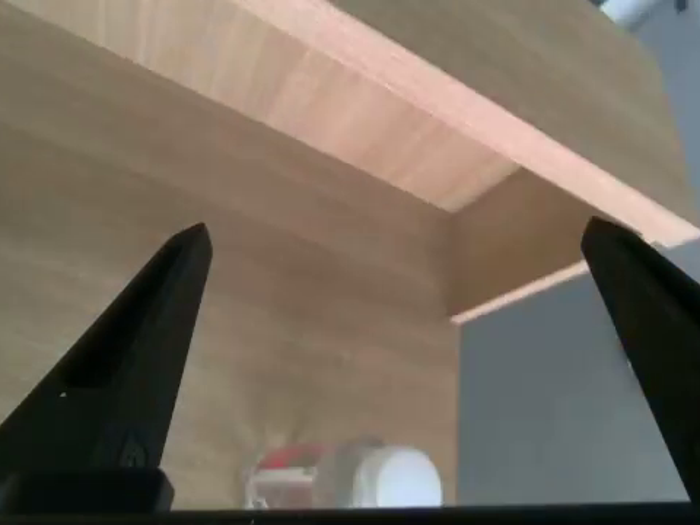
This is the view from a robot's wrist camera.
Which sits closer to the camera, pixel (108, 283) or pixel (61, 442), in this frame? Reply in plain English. Looks like pixel (61, 442).
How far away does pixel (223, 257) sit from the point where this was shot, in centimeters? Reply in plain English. 42.7 centimetres from the camera.
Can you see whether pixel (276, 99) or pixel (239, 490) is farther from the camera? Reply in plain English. Farther: pixel (276, 99)
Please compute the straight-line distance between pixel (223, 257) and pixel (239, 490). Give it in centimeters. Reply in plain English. Straight line: 19.2 centimetres.
